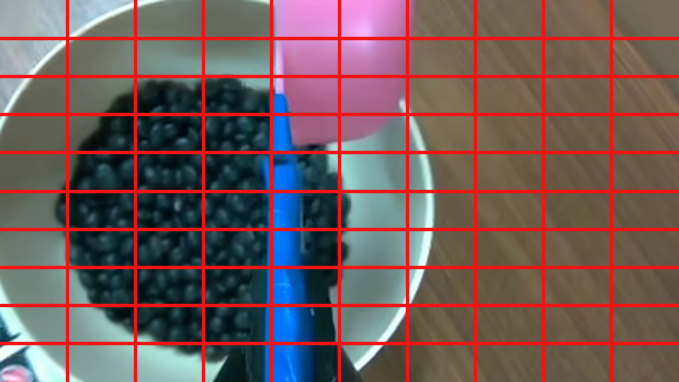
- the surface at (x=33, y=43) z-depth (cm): 29.6
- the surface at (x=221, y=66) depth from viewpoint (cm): 25.3
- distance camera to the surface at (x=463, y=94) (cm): 35.1
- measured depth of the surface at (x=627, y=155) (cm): 36.6
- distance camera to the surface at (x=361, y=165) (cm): 25.5
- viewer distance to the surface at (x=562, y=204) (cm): 34.7
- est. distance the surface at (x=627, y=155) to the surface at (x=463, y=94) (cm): 11.6
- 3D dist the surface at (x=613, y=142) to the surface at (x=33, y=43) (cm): 37.0
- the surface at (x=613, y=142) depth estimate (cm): 36.7
